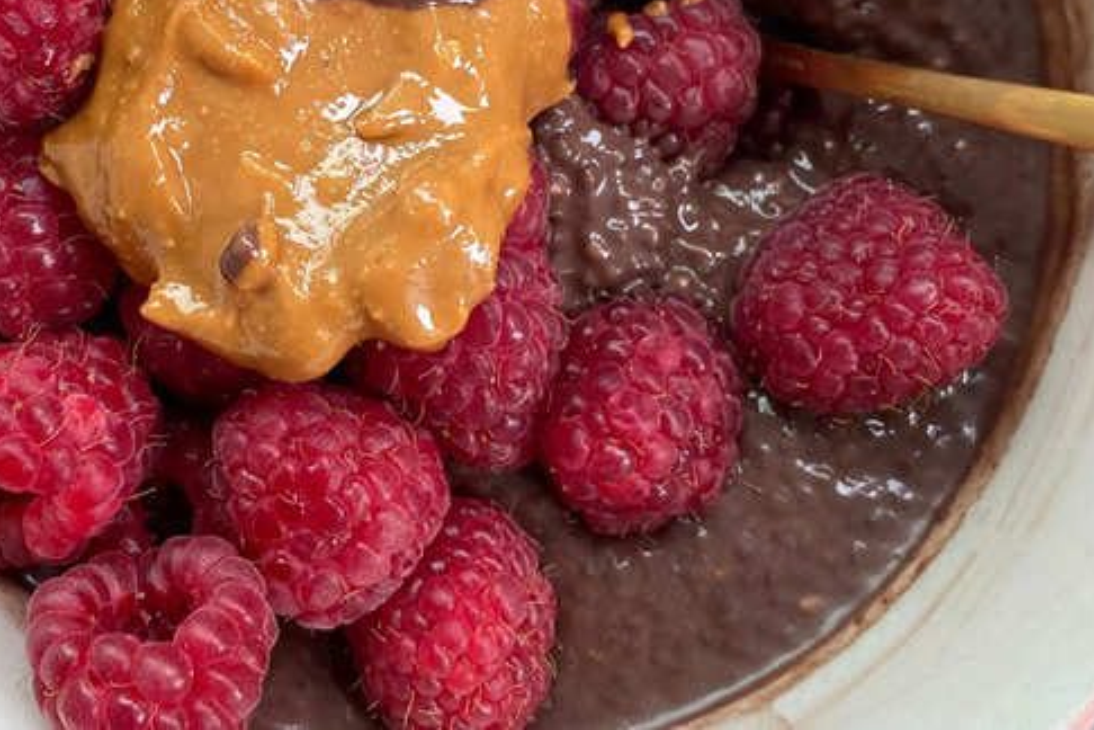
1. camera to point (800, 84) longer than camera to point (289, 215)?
Yes
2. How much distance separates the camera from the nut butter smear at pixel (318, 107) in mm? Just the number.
193
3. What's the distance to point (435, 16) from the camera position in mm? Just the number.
194
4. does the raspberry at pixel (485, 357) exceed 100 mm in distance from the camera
Yes
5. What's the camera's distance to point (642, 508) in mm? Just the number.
203
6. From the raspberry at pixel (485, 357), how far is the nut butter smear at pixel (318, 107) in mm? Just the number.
28
